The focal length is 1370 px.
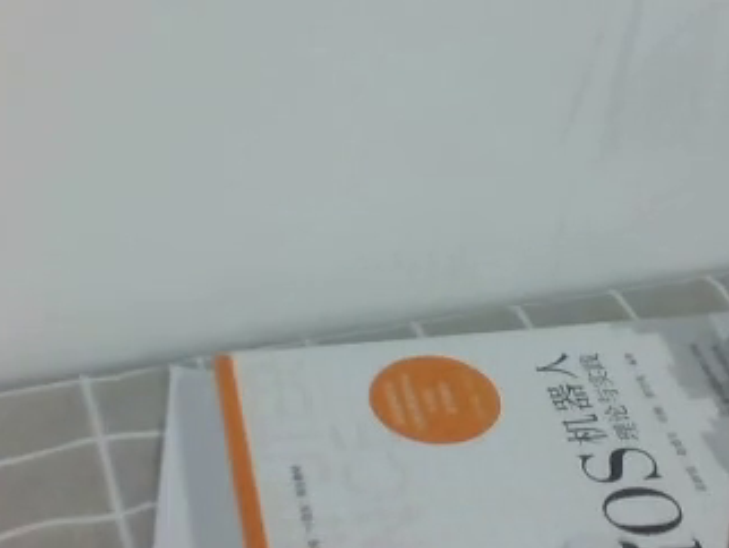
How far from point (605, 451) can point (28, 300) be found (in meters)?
0.236

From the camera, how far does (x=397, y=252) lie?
590 millimetres

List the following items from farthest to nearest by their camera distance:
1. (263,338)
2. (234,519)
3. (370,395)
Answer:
(263,338), (370,395), (234,519)

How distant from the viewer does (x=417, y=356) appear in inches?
22.32

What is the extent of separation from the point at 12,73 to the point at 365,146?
0.143 m

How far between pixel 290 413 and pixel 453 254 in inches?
4.44

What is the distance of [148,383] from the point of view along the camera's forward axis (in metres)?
0.573

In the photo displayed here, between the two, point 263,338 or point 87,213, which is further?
point 263,338

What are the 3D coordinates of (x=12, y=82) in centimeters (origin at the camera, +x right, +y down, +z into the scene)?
(-12.5, -6.8, 48.6)

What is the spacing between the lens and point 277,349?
1.861ft

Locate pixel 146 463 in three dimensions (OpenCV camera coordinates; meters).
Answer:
(-0.086, 0.074, 0.535)

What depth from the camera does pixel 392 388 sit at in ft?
1.806

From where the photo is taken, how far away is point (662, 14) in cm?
55.0

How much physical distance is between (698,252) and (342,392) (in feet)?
0.652

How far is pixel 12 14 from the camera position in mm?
469

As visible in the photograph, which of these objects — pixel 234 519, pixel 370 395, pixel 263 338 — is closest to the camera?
pixel 234 519

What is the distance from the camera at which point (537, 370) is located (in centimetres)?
56.2

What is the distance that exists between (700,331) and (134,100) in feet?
0.843

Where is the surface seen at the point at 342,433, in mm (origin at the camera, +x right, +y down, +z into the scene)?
(-8, 62, 528)

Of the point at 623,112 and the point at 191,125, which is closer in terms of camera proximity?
the point at 191,125

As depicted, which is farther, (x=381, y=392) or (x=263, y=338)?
(x=263, y=338)

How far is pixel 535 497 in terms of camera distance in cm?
50.4

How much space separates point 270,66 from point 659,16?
0.520 ft
